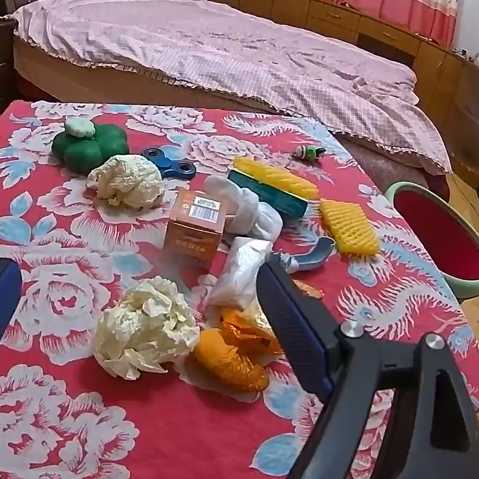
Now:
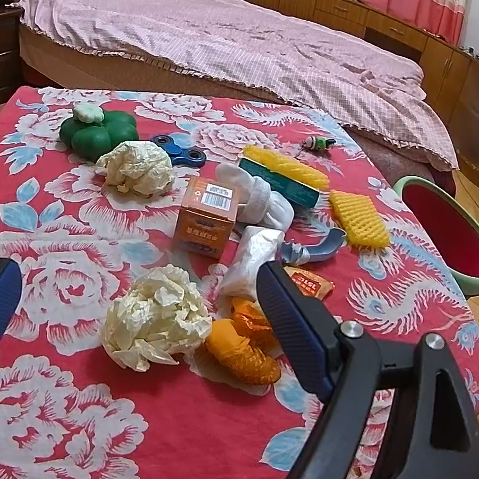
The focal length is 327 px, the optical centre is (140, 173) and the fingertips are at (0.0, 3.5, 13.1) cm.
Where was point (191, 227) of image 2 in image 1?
[180, 239]
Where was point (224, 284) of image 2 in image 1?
[213, 295]
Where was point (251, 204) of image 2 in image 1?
[239, 216]
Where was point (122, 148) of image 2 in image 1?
[113, 163]
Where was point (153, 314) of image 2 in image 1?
[141, 324]
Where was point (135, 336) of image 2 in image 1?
[124, 346]
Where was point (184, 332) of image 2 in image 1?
[172, 342]
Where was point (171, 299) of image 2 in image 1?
[159, 310]
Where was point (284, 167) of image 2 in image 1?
[273, 177]
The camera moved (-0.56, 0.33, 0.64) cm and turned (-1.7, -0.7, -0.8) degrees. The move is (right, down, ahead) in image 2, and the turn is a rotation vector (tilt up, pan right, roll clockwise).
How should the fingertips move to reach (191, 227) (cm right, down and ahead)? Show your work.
In image 1: (180, 239)
Lens distortion: small
Corrected for the turn = (180, 239) rotated by (1.7, 0.7, 0.8) degrees = (183, 230)
Shift in x = 183 - 191 = -8 px, too small to triangulate
Estimated depth ≈ 25.0 cm
Right of the camera = (x - centre x) · depth / focal length = (191 - 140) · 25.0 / 327 = 3.9 cm
Down from the camera = (y - centre y) · depth / focal length = (227 - 173) · 25.0 / 327 = 4.1 cm
Offset = (right, down, depth) - fingertips = (3.9, 4.1, 25.0) - (0.0, 3.5, 13.1) = (3.9, 0.6, 11.9) cm
Between the fingers? no
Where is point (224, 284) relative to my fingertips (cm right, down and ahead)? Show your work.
In image 1: (213, 295)
Lens distortion: too large to triangulate
Estimated depth ≈ 22.7 cm
Right of the camera ≈ 6.2 cm
Down from the camera ≈ 8.3 cm
Offset = (right, down, depth) - fingertips = (6.2, 8.3, 22.7) - (0.0, 3.5, 13.1) = (6.2, 4.8, 9.6) cm
Between the fingers? no
